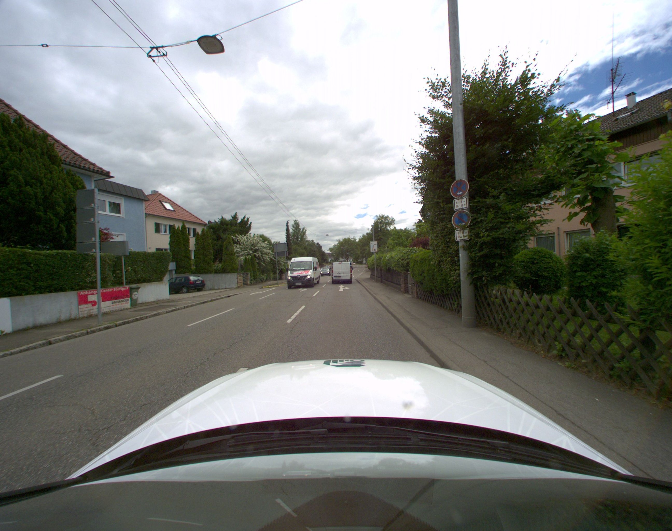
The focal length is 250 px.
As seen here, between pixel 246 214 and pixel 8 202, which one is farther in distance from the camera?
pixel 246 214

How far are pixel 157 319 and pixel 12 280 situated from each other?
3556 millimetres

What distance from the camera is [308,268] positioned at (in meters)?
20.1

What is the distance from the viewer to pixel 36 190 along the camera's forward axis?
329 inches

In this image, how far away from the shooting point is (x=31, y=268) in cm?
733

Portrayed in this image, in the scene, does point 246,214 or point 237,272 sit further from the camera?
point 246,214

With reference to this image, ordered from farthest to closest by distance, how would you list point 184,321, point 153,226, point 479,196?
1. point 153,226
2. point 184,321
3. point 479,196

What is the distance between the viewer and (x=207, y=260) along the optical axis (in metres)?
22.9

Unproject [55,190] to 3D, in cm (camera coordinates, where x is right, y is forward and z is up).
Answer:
(-1029, 906, 262)

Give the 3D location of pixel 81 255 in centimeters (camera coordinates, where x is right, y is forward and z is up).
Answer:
(-886, 858, 28)

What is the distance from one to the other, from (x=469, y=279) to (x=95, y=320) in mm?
11016

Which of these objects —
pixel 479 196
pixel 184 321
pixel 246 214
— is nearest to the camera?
pixel 479 196

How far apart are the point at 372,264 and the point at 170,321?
59.2 feet

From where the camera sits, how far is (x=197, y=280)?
2072 centimetres

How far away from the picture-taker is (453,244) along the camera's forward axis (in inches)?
226

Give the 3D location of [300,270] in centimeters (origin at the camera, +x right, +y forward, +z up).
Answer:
(-315, 1965, -47)

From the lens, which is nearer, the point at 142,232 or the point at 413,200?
the point at 413,200

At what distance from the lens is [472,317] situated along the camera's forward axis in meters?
5.40

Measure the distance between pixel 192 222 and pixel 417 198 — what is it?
34019 mm

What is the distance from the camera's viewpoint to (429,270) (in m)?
7.62

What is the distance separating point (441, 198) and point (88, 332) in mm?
10206

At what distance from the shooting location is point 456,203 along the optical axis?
18.1 feet

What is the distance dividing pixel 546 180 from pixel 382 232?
55.8 m
